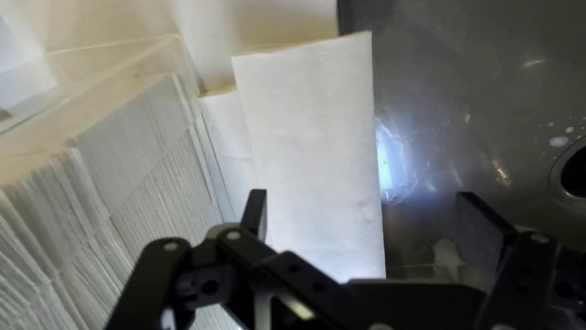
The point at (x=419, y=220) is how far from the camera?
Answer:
about 47.1 centimetres
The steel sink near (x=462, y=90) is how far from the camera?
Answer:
about 37.2 centimetres
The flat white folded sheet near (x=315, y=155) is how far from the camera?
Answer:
about 22.3 centimetres
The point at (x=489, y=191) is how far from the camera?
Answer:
about 43.4 centimetres
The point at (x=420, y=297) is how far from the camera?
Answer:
about 9.0 centimetres
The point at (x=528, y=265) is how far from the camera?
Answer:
about 9.4 centimetres
